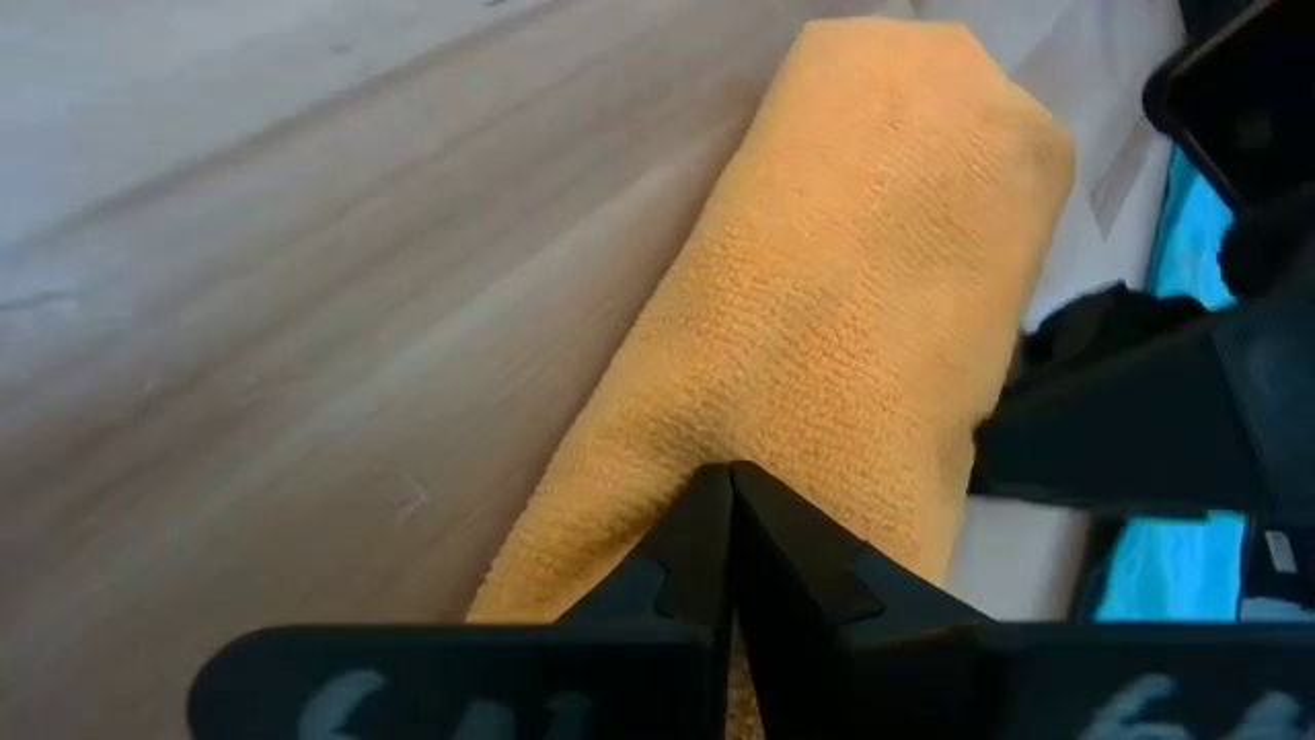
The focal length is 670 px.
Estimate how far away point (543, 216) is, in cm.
11.1
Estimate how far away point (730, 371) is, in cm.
10.8
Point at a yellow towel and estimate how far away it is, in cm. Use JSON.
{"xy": [810, 360], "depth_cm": 11.3}
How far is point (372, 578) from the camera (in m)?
0.091
